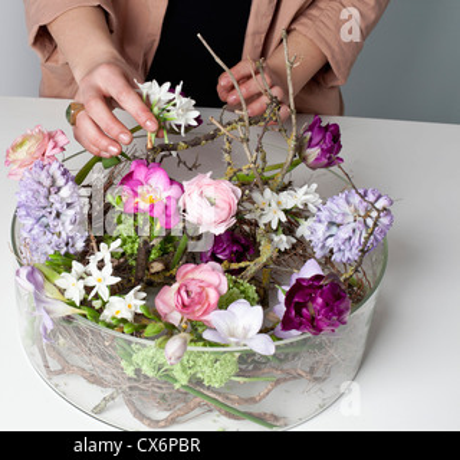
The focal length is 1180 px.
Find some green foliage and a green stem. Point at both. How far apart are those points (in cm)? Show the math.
Green foliage: pixel (184, 368), depth: about 108.5 cm
Green stem: pixel (219, 403), depth: about 113.6 cm
Offset across the image: about 5.3 cm
Depth offset = 113.6 - 108.5 = 5.1 cm
Straight-line distance = sqrt(offset across the image^2 + depth offset^2) = sqrt(5.3^2 + 5.1^2) = 7.4 cm
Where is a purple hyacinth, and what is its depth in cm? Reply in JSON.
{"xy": [51, 212], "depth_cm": 110.7}
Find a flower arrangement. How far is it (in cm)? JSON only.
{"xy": [196, 246], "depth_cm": 119.2}
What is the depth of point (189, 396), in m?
1.142
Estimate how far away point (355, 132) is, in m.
1.559
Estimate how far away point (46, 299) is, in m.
1.105
